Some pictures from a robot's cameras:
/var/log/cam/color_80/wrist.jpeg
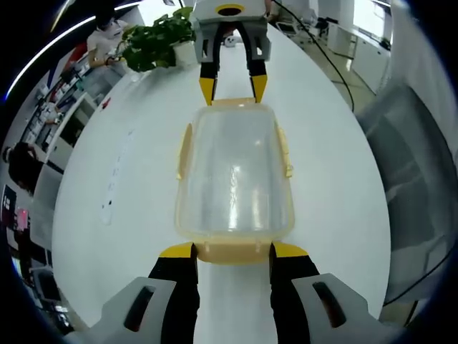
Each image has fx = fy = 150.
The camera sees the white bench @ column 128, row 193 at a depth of 27 centimeters.
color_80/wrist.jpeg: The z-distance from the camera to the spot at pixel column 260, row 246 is 11 centimeters.
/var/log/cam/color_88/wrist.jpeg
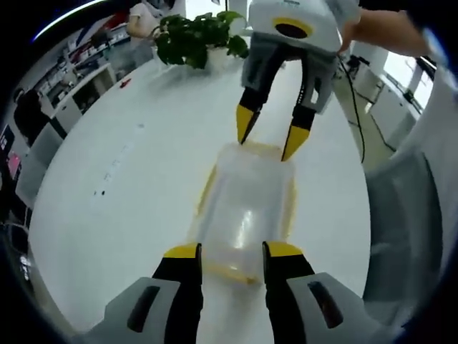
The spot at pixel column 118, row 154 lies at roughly 31 centimeters from the camera.
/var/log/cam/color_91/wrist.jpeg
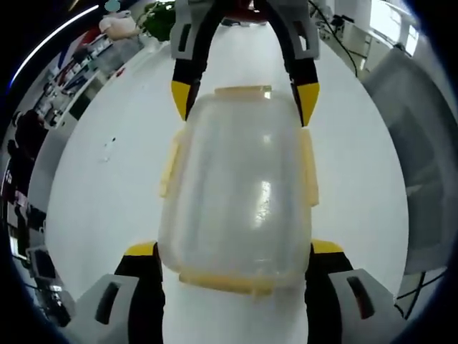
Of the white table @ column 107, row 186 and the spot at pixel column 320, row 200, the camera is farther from the white table @ column 107, row 186.
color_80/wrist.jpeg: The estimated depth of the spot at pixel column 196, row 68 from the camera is 47 centimeters.
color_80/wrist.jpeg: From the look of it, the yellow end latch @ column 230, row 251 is 11 centimeters from the camera.
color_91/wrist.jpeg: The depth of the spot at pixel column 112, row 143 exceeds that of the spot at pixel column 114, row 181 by 5 centimeters.
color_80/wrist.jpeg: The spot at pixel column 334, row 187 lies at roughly 21 centimeters from the camera.
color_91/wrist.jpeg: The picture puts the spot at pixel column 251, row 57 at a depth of 31 centimeters.
